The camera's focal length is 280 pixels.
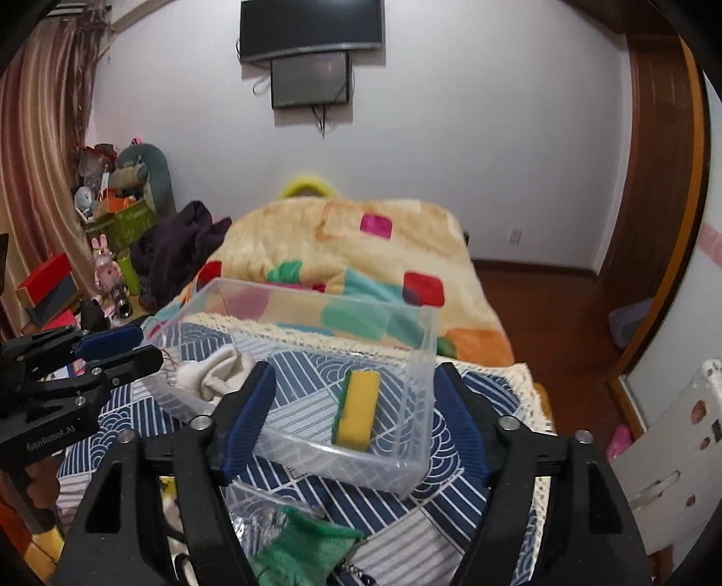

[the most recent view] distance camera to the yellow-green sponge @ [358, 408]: 0.21 meters
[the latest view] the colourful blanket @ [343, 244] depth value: 0.65 meters
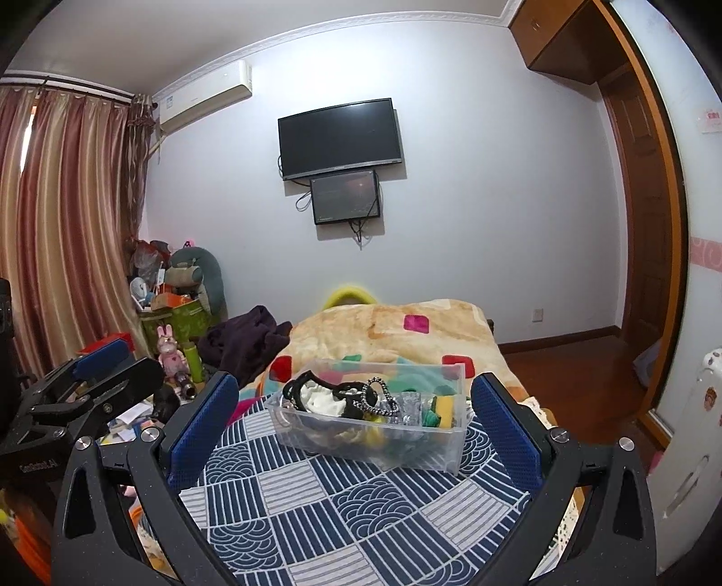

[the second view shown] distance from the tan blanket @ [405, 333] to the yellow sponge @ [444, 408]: 0.50 meters
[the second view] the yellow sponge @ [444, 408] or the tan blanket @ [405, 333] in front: the yellow sponge
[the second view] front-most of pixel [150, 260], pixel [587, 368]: pixel [587, 368]
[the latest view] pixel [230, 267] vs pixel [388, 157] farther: pixel [230, 267]
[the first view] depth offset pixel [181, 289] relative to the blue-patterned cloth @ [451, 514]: 0.51 meters
